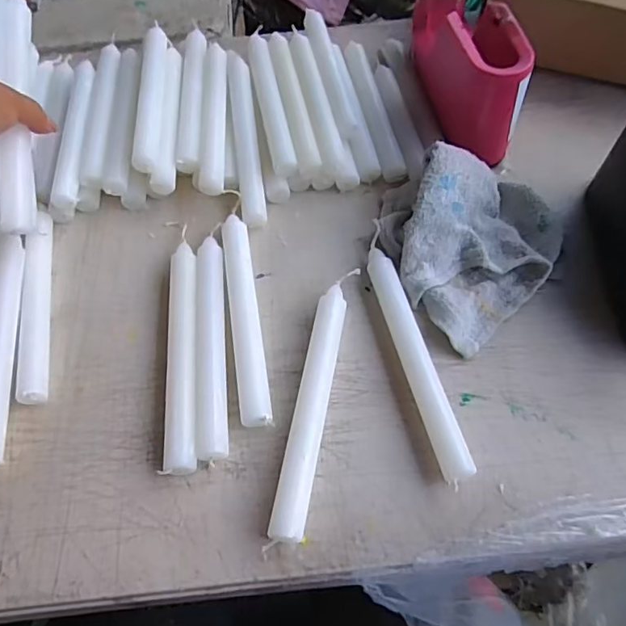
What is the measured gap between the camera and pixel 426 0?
1.734 ft

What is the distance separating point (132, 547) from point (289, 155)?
34.5 cm

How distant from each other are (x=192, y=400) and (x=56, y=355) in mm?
130

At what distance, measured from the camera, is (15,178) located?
1.331 feet

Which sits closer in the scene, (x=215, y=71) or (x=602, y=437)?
(x=602, y=437)

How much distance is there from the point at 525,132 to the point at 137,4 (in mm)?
505

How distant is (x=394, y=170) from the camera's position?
503 mm

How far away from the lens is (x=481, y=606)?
1.436 feet

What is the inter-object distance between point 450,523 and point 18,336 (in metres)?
0.353

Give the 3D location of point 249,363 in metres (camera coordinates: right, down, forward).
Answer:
(-0.048, 0.038, 0.397)

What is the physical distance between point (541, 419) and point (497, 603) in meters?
0.189

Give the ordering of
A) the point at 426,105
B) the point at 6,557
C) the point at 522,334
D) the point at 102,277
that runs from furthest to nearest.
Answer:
the point at 426,105 → the point at 102,277 → the point at 522,334 → the point at 6,557

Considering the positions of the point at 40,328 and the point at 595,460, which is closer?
the point at 595,460

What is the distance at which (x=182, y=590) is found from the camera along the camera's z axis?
33.8 centimetres

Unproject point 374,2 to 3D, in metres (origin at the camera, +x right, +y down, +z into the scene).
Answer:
(0.119, -0.604, 1.027)

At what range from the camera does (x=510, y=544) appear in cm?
33.9

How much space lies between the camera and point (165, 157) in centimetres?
48.0

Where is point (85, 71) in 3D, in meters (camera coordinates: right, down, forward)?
(-0.242, -0.256, 0.559)

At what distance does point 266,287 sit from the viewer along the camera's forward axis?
0.454 meters

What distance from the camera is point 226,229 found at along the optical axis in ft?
1.538

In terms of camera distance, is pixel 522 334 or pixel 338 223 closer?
pixel 522 334

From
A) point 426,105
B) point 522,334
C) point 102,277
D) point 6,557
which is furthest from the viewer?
point 426,105

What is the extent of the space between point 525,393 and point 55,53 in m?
0.644
